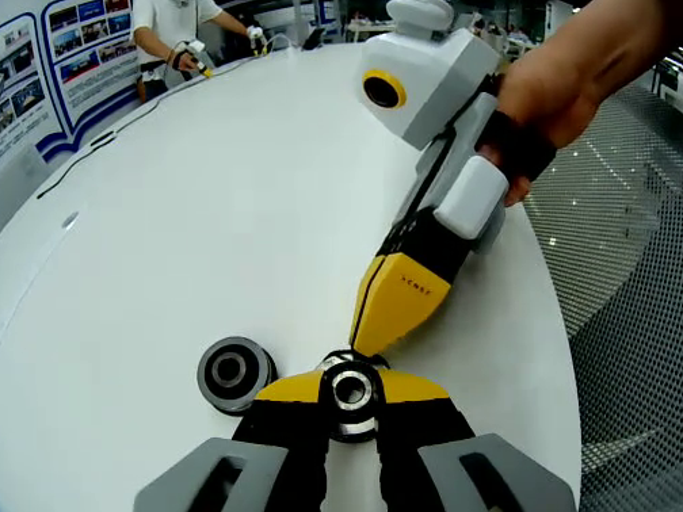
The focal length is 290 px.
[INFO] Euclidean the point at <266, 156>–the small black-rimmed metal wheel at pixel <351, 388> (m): 0.286
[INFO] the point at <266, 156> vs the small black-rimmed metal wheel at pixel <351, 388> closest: small black-rimmed metal wheel at pixel <351, 388>
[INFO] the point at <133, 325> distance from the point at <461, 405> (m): 0.226
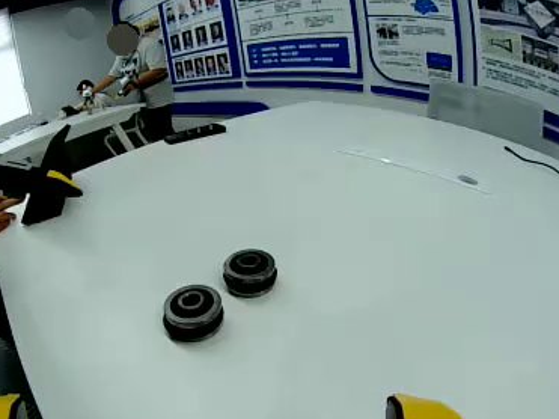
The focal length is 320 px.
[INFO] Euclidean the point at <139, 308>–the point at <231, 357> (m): 0.093
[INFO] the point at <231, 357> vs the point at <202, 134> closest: point at <231, 357>
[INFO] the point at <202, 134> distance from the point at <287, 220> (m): 0.504
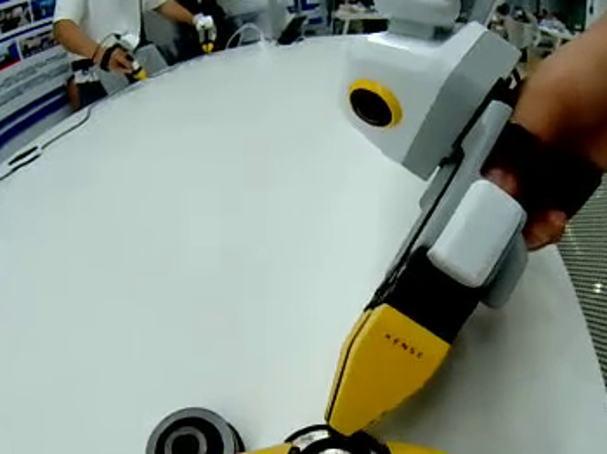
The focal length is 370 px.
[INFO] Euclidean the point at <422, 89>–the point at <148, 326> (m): 0.201
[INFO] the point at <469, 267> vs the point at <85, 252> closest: point at <469, 267>
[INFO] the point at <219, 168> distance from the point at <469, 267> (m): 0.325
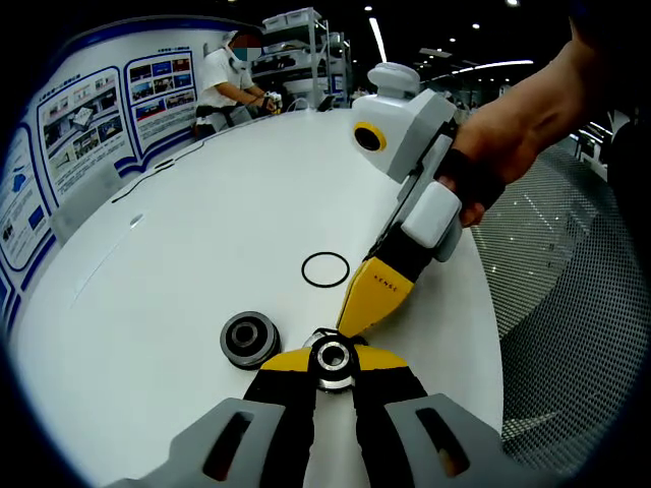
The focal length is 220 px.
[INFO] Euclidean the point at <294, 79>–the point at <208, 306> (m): 2.889
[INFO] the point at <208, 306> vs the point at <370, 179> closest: point at <208, 306>
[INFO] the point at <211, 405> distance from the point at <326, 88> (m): 3.096
